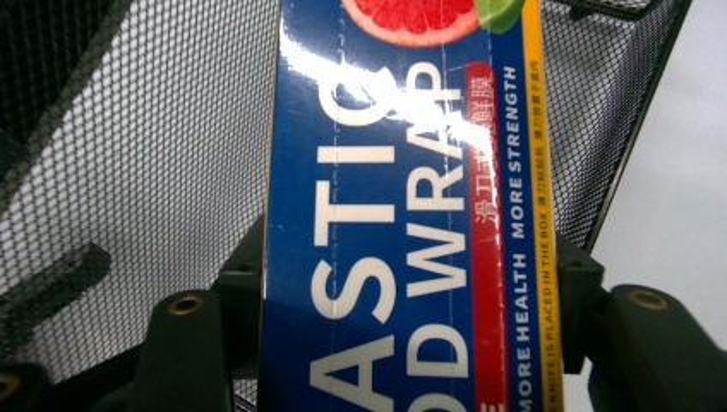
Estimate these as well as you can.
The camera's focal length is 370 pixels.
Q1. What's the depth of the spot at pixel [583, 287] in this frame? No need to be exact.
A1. 0.07 metres

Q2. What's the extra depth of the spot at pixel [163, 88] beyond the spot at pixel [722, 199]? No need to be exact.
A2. 0.09 metres

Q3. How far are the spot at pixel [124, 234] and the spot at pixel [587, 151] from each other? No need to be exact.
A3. 0.30 metres

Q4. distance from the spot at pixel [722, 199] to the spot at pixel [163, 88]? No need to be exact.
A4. 0.36 metres

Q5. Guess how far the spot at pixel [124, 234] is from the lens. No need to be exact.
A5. 0.26 metres

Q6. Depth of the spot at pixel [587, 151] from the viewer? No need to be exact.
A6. 0.21 metres

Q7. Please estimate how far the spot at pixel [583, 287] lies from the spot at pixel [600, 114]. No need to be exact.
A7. 0.18 metres

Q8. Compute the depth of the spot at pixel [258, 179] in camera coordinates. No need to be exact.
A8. 0.25 metres

